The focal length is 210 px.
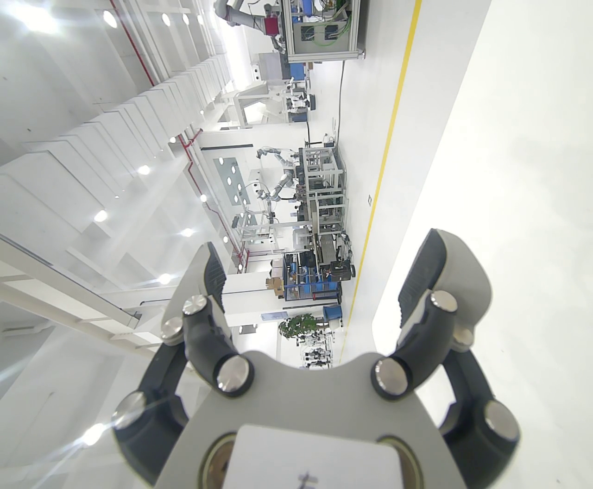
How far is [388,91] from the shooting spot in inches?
82.01

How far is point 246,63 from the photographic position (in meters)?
4.67

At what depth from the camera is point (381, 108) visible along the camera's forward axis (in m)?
2.27

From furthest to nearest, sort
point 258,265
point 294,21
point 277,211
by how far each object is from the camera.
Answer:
point 258,265 > point 277,211 > point 294,21

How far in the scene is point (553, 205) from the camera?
178mm

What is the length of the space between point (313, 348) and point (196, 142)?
6.92 m

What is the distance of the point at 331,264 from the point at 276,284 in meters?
1.88

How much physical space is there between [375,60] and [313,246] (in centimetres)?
349.4

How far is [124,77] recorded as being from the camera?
2.74 metres

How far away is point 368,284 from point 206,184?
202.81 inches

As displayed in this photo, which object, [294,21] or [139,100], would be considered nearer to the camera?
[294,21]

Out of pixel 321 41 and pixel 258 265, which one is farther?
pixel 258 265

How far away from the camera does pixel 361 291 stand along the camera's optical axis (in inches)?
146.92

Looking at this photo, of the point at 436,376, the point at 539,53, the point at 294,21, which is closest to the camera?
the point at 539,53

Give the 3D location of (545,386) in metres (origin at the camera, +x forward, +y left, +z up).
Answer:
(0.196, -0.222, -0.152)

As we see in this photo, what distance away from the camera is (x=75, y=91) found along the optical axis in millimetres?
2301

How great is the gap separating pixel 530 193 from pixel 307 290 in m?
5.65

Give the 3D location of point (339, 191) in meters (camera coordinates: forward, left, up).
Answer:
(4.251, -0.512, 0.774)

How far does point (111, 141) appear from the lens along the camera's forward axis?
8.540ft

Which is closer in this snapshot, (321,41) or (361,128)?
(321,41)

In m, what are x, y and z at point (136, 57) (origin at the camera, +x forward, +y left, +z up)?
(2.812, 2.431, 2.344)

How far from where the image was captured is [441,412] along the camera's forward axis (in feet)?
1.25

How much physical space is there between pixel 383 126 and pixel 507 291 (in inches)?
95.83
